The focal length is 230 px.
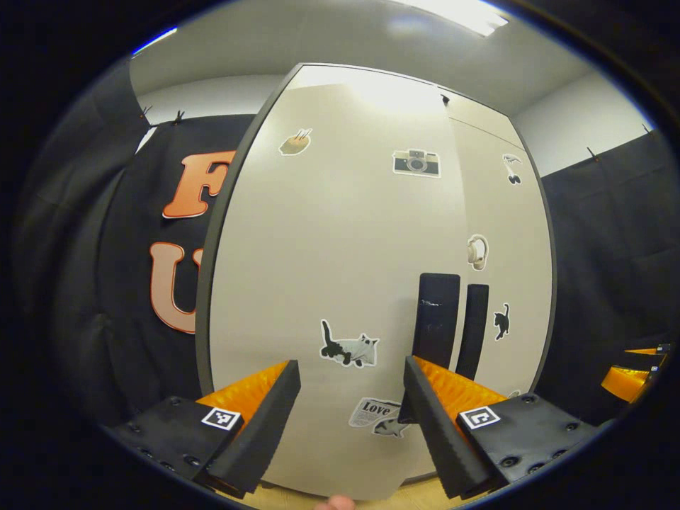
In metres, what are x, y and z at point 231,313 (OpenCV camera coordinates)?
(-0.131, 0.079, 0.243)

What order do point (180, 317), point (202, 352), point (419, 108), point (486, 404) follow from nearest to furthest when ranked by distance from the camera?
point (486, 404) → point (202, 352) → point (419, 108) → point (180, 317)

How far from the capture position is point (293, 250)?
10.47 inches

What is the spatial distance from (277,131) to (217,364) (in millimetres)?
391

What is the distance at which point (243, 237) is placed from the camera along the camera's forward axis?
10.42 inches

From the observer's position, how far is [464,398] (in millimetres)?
81

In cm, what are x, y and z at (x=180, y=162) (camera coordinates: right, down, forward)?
(-74.1, -48.4, 77.5)

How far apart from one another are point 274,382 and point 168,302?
32.91 inches

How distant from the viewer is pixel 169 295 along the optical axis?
2.194 ft

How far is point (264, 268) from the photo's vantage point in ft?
0.85

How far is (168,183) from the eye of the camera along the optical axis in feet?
2.46

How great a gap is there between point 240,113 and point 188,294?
997mm

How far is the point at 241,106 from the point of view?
0.88m

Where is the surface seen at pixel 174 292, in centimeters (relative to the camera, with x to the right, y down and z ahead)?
(-62.1, 15.2, 67.3)

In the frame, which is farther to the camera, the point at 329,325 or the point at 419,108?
the point at 419,108

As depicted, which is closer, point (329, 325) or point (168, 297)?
point (329, 325)

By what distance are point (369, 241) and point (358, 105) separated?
0.29 meters

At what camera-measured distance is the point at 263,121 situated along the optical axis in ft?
1.01

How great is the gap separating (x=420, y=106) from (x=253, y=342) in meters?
0.53

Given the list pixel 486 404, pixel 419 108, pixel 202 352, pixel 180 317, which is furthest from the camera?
pixel 180 317

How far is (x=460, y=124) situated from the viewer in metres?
0.34

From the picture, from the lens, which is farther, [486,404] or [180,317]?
[180,317]

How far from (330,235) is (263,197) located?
10.7cm
